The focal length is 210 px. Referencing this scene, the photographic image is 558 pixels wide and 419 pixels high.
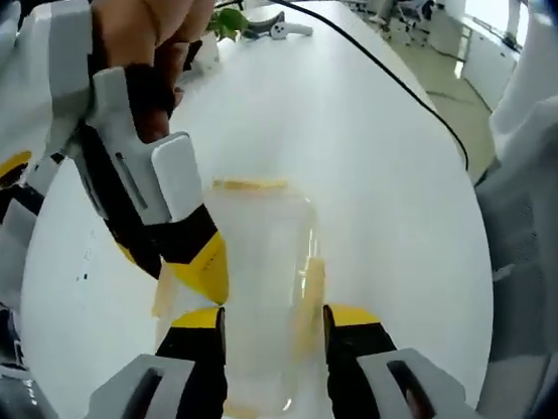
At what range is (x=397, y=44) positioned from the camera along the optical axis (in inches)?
82.65

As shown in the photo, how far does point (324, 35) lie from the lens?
0.490 meters

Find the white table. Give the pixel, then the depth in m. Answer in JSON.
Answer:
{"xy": [371, 147], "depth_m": 0.257}

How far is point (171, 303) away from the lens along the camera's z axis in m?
0.205

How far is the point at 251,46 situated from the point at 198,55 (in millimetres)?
205

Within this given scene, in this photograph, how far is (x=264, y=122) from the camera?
0.314 metres

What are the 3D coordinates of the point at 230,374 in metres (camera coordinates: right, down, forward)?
(-0.048, 0.165, 0.163)

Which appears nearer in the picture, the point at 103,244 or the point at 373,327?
the point at 373,327

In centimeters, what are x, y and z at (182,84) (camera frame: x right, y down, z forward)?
(-26.0, -34.0, 46.5)

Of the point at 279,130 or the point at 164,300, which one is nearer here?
the point at 164,300

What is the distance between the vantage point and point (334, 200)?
0.760 feet

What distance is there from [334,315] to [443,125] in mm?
354

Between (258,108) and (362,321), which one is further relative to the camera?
(258,108)

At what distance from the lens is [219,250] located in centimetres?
10.3

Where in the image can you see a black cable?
(375, 59)

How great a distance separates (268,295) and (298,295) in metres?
0.030

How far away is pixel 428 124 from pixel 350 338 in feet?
1.124

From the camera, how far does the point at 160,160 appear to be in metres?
0.065

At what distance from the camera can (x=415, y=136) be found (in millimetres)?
255

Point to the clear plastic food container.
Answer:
(260, 258)
